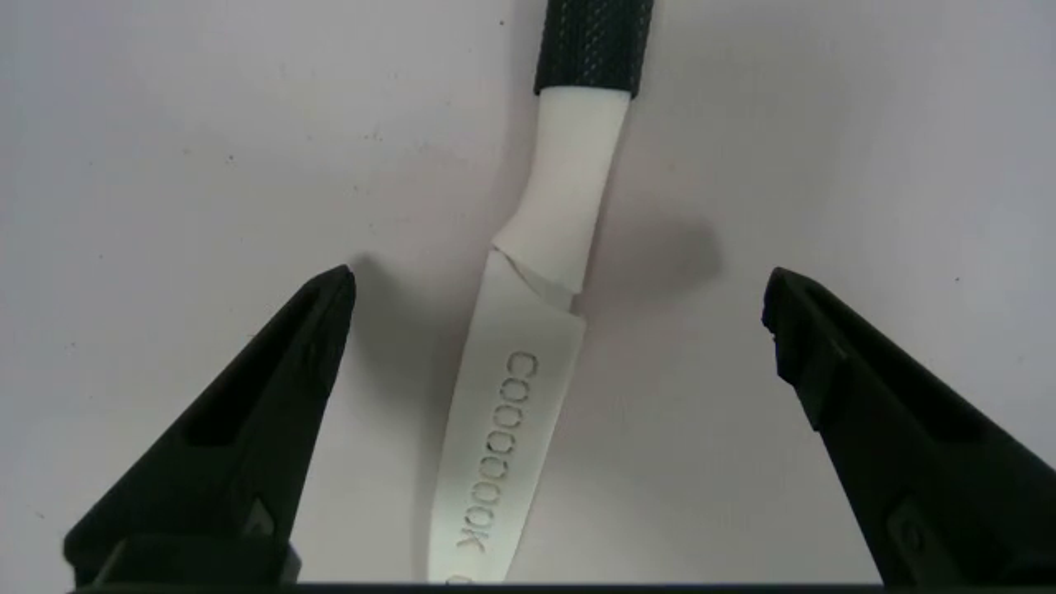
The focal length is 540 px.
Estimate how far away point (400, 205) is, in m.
0.129
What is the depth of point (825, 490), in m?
0.153
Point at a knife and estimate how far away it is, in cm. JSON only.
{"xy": [525, 327], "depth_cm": 12.6}
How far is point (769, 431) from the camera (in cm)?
14.7
